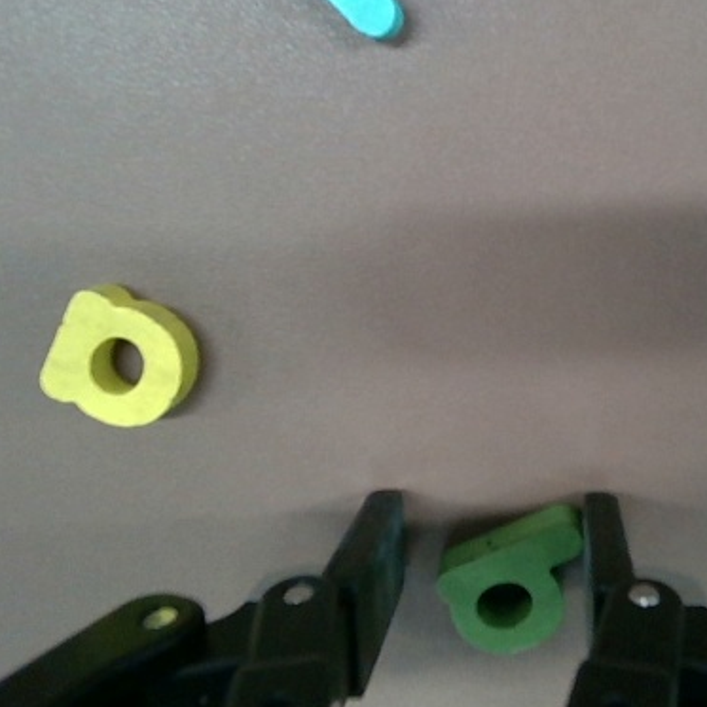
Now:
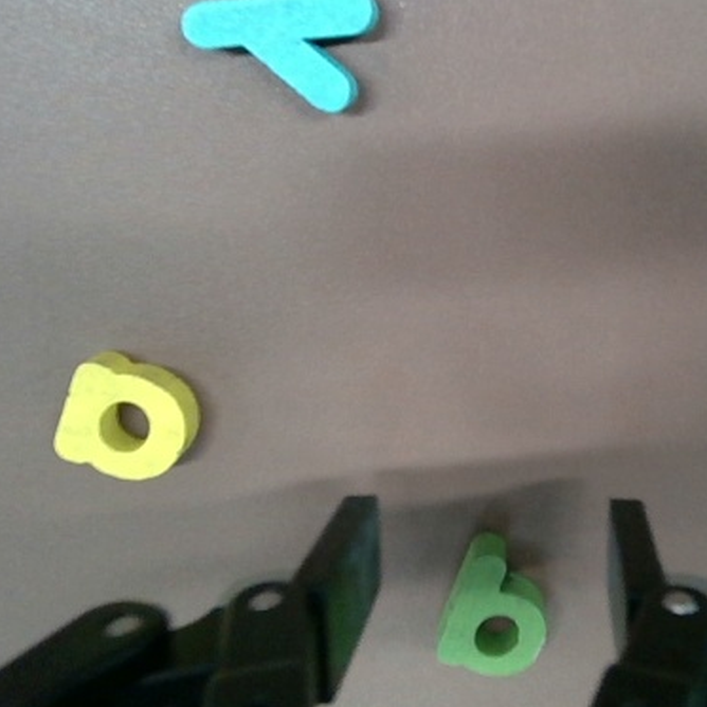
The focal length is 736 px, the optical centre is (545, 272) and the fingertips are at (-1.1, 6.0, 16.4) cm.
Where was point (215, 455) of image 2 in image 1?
[211, 410]
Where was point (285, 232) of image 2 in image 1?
[311, 168]
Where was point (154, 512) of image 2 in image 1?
[139, 470]
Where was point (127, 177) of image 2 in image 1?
[150, 96]
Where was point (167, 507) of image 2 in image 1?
[154, 464]
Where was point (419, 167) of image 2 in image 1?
[462, 109]
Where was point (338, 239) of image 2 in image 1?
[367, 181]
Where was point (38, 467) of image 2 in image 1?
[21, 405]
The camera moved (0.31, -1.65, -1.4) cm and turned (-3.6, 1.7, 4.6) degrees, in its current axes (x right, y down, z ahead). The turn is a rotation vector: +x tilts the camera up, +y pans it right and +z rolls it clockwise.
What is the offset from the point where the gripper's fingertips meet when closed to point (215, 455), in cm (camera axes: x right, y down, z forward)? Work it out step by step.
In image 1: (211, 410)
Lens distortion: small
Corrected for the turn = (211, 410) rotated by (3.6, -1.7, -4.6) degrees = (199, 391)
Parallax in y = 391 − 455 = -64 px
Pixels from centre = 391 − 272 = 119 px
Depth = (focal length × move down − pixels from centre × move ahead) / parallax = (736 × (-1.65) − 119 × (-1.4)) / (-64) = (-1214.4 − (-166.6)) / (-64) = -1047.8 / (-64) = 16.4 cm
Right of the camera = (x − centre x) × depth / focal length = (215 − 545) × 16.4 / 736 = -7.4 cm
Down from the camera = (y − centre y) × depth / focal length = (455 − 272) × 16.4 / 736 = 4.1 cm
From the fingertips = (right, down, depth) − fingertips = (-7.4, 4.1, 16.4) − (-1.1, 6.0, 16.4) = (-6.3, -1.9, 0.0) cm
Is that point where the fingertips would close? no
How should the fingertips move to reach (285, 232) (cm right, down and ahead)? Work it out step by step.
In image 1: (311, 168)
Lens distortion: small
Corrected for the turn = (311, 168) rotated by (3.6, -1.7, -4.6) degrees = (275, 140)
Parallax in y = 140 − 232 = -92 px
Pixels from centre = 140 − 272 = -132 px
Depth = (focal length × move down − pixels from centre × move ahead) / parallax = (736 × (-1.65) − (-132) × (-1.4)) / (-92) = (-1214.4 − 184.8) / (-92) = -1399.2 / (-92) = 15.2 cm
Right of the camera = (x − centre x) × depth / focal length = (285 − 545) × 15.2 / 736 = -5.4 cm
Down from the camera = (y − centre y) × depth / focal length = (232 − 272) × 15.2 / 736 = -0.8 cm
From the fingertips = (right, down, depth) − fingertips = (-5.4, -0.8, 15.2) − (-1.1, 6.0, 16.4) = (-4.3, -6.8, -1.2) cm
Is that point where the fingertips would close? no
